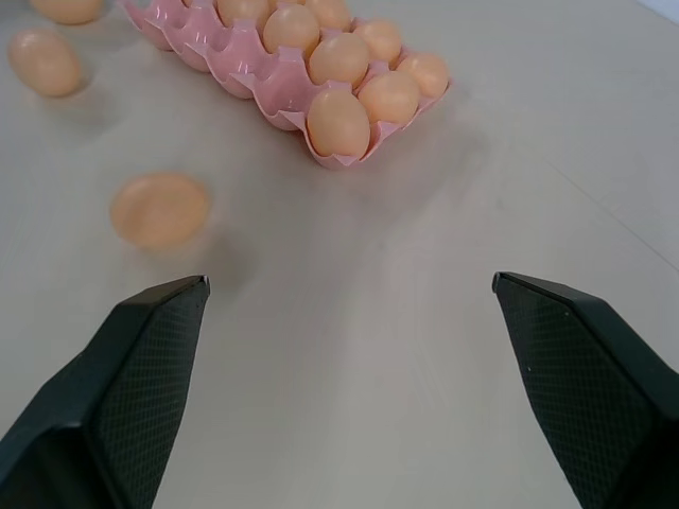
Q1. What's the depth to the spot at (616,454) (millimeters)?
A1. 61 mm

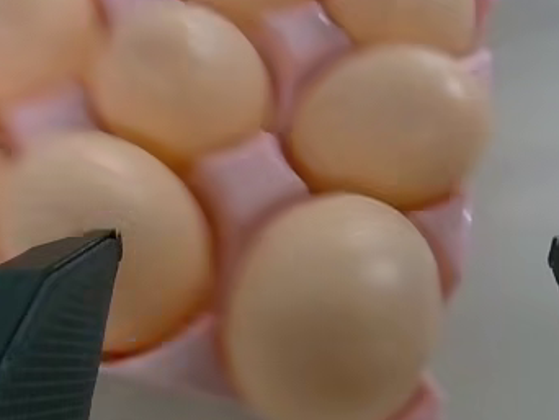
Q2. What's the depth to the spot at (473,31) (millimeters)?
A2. 153 mm

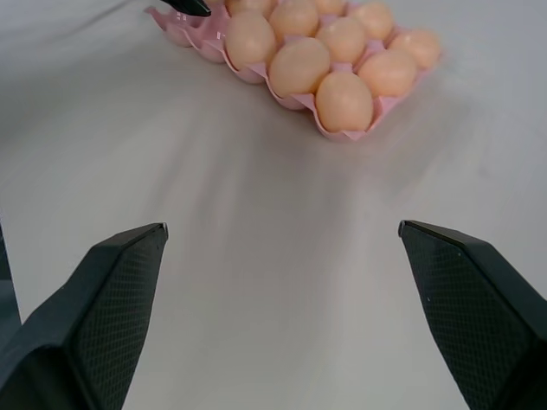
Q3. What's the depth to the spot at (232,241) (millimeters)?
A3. 210 mm

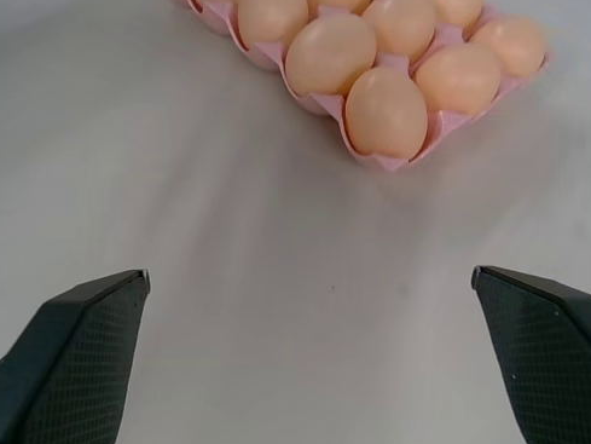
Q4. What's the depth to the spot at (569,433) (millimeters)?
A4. 69 mm

